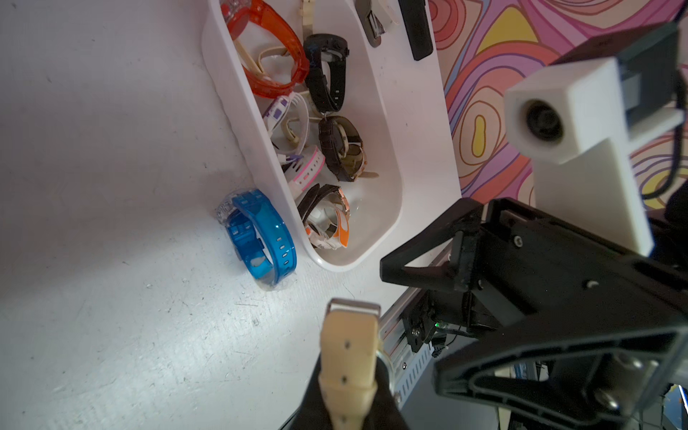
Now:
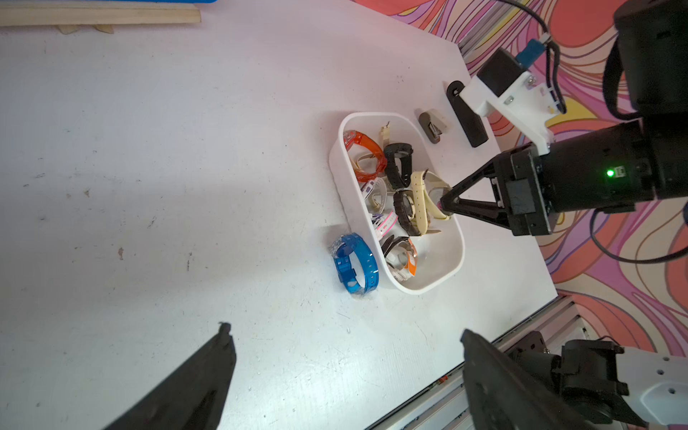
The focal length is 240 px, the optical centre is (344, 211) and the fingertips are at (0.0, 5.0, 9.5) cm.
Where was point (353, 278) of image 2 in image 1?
[259, 252]
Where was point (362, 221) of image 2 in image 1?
[267, 168]
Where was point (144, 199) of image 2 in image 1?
out of view
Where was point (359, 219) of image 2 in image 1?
[262, 164]
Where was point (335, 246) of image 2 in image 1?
[224, 212]
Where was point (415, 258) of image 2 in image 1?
[347, 217]
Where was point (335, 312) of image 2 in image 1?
[234, 303]
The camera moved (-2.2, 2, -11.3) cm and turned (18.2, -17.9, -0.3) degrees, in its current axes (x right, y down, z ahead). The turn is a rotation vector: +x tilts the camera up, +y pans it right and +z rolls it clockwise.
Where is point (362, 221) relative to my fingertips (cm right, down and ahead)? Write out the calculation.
In image 1: (267, 168)
Lens distortion: small, but non-square pixels can throw off triangulation
Depth ≈ 31.4 cm
Right of the camera = (x - centre x) · depth / focal length = (362 - 344) · 31.4 / 240 = 2.4 cm
Down from the camera = (y - centre y) · depth / focal length = (221 - 211) · 31.4 / 240 = 1.3 cm
Offset = (right, down, depth) - fingertips = (2.4, 1.3, 31.4) - (0.0, 5.0, 9.5) = (2.4, -3.7, 21.9) cm
Between the fingers? no
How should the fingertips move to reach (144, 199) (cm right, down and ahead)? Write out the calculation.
In image 1: out of view, so can't triangulate
Depth ≈ 24.9 cm
Right of the camera = (x - centre x) · depth / focal length = (144 - 344) · 24.9 / 240 = -20.8 cm
Down from the camera = (y - centre y) · depth / focal length = (199 - 211) · 24.9 / 240 = -1.2 cm
Offset = (right, down, depth) - fingertips = (-20.8, -1.2, 24.9) - (0.0, 5.0, 9.5) = (-20.8, -6.2, 15.4) cm
Between the fingers? no
